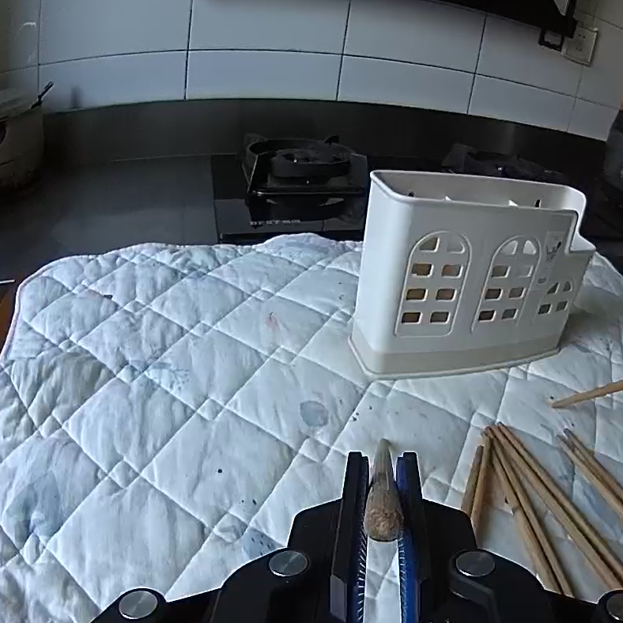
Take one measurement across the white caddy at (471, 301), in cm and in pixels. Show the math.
Real size ~ 15.9 cm
Edges: (465, 372), (483, 178)
Apparent size = sqrt((483 - 465)**2 + (372 - 178)**2) = 195 px
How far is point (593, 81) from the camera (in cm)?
114.7
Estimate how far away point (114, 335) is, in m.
0.37
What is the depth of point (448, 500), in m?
0.29
